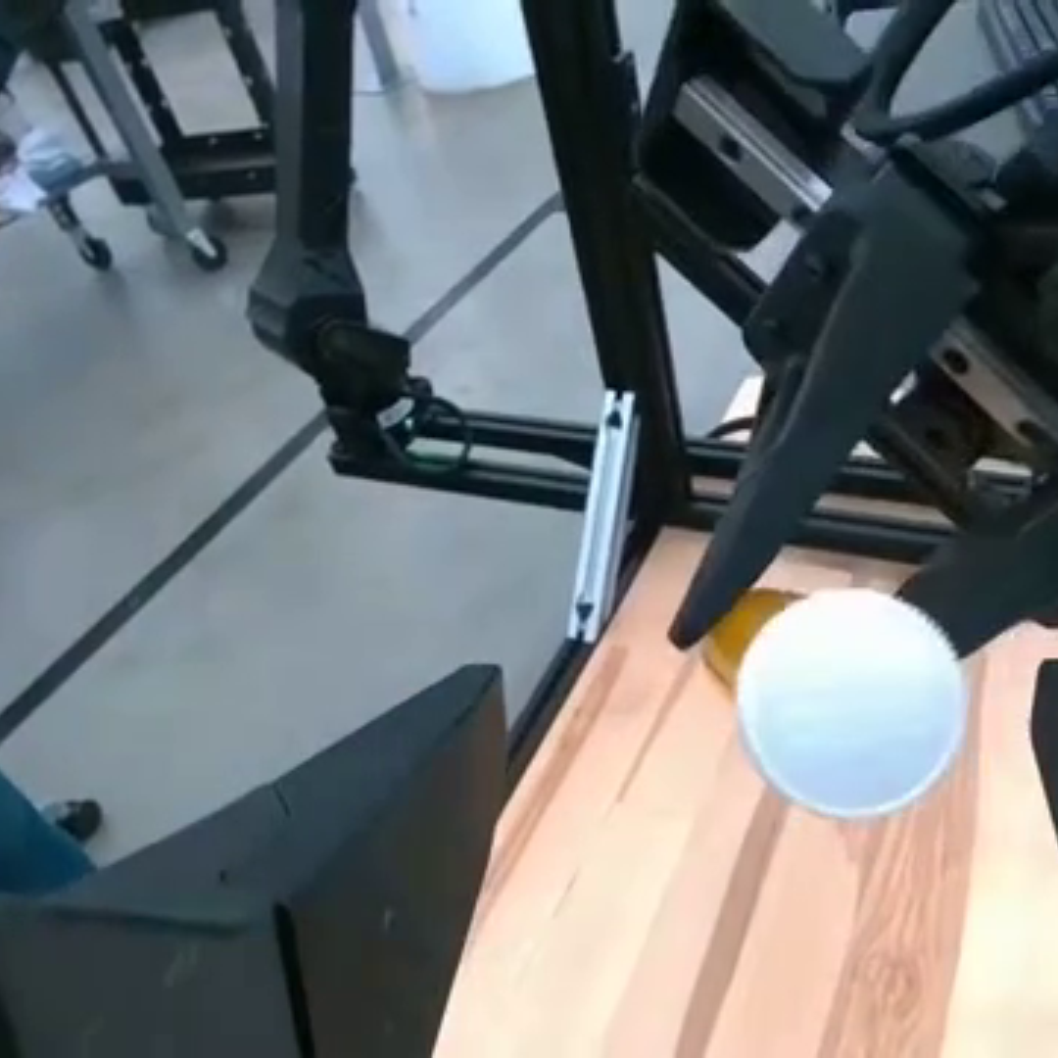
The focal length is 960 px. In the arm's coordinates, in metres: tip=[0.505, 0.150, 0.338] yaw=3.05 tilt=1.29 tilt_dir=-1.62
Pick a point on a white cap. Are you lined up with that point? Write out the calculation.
White cap: at (847, 700)
Going straight down, the gripper lands at: (754, 705)
Gap right in the picture ≈ 0.011 m
Gap up in the picture ≈ 0.001 m
Picture right, in the arm's axes = (cos(yaw), sin(yaw)) = (cos(3.05), sin(3.05)) = (-0.996, 0.091)
Picture up, in the arm's axes = (-sin(yaw), cos(yaw)) = (-0.091, -0.996)
Move = gap right × picture right + gap up × picture up = 0.011 × (-0.996, 0.091) + 0.001 × (-0.091, -0.996) = (-0.011, 0.000) m
New position = tip + move = (0.505, 0.150) + (-0.011, 0.000) = (0.494, 0.150) m
Length of the move = √((-0.011)² + 0.000²) = 0.011 m
Lined up (within 0.02 m)? 0.011 < 0.02, so yes
